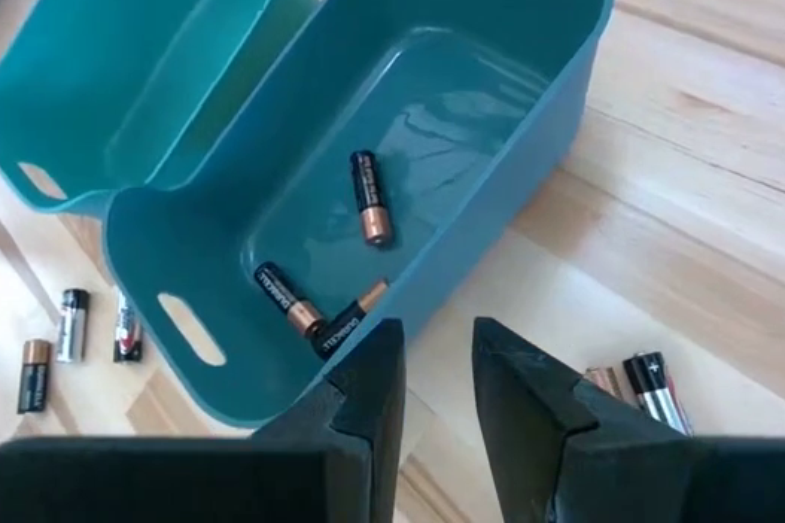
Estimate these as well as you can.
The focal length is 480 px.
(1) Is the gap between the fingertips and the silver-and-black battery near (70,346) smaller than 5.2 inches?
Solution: no
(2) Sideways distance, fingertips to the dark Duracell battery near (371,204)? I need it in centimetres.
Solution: left 1.8
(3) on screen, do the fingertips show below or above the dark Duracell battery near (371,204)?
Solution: below
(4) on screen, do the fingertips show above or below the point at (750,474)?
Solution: above
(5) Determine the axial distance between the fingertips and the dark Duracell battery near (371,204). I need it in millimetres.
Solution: 136
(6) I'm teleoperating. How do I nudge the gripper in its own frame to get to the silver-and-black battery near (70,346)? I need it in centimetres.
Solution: left 21.9, down 10.9 and forward 17.9
